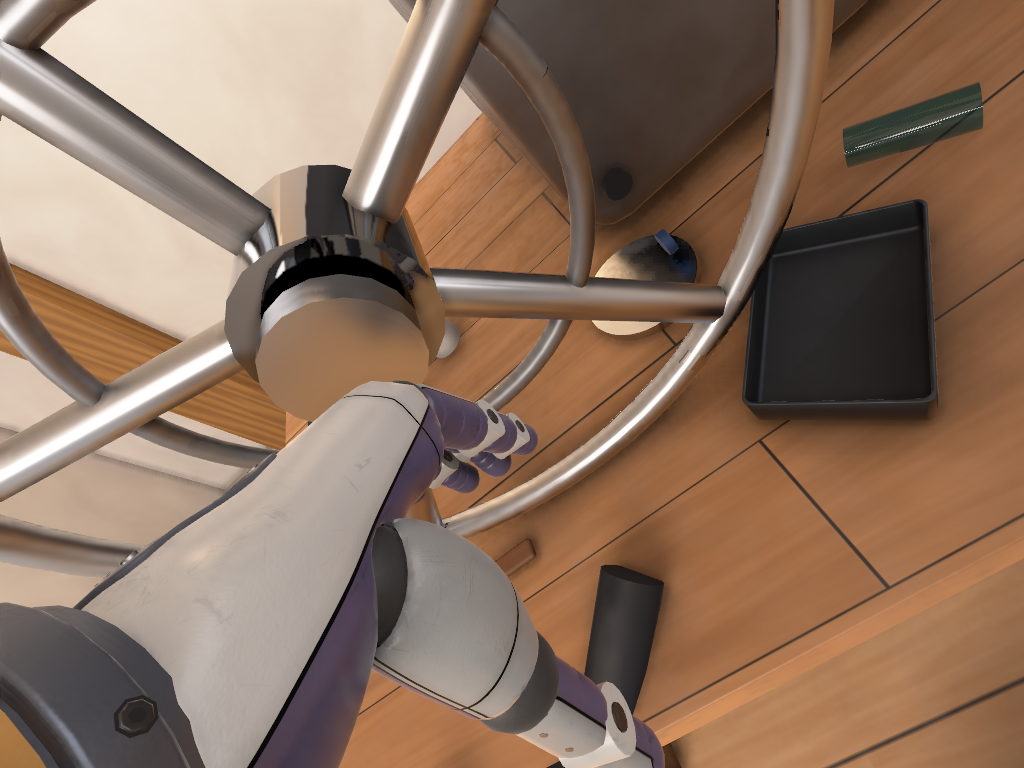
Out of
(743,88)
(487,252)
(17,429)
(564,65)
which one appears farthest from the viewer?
(17,429)

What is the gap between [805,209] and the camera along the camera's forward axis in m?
0.48

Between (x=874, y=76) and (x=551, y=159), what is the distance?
1.063ft

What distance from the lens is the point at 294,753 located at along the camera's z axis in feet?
0.21

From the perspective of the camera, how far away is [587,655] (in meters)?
0.41

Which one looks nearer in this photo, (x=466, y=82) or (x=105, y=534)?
(x=466, y=82)

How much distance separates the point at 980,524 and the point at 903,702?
876 millimetres

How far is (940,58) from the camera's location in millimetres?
456

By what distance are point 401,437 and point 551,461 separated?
43.0 centimetres

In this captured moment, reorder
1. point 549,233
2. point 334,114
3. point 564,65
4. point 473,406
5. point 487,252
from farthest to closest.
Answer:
point 334,114
point 487,252
point 549,233
point 564,65
point 473,406

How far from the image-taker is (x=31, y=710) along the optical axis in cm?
4.9

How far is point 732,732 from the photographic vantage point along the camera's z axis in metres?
1.04

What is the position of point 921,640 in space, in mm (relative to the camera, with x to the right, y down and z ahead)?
(757, 474, 922)

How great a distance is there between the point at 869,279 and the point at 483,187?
2.147 ft

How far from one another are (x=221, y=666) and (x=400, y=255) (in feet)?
0.68

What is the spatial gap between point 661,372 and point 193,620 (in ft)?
1.39

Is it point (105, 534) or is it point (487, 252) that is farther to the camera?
point (105, 534)

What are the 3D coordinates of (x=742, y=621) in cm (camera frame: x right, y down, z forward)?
(16.8, 17.4, 36.4)

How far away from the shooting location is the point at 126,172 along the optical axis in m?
0.21

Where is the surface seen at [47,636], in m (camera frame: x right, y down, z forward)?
(-0.051, 0.028, 0.055)

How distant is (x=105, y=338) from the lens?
6.458 ft

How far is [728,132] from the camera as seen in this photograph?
1.906 feet

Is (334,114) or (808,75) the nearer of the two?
(808,75)
